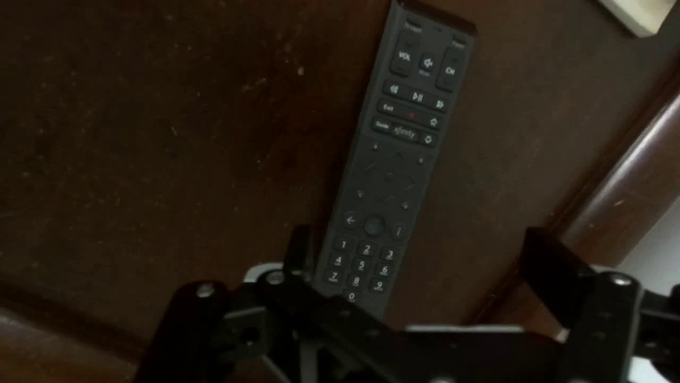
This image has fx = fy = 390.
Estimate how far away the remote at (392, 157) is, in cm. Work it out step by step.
Actual span: about 4.4 cm
Endpoints: (350, 146), (432, 169)
Apparent span = sqrt((432 - 350)^2 + (169 - 146)^2) = 85 px
Distance = focal length * actual span / apparent span = 390 * 4.4 / 85 = 20.2 cm
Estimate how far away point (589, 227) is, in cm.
24.4
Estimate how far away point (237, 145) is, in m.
0.201
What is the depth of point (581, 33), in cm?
21.3
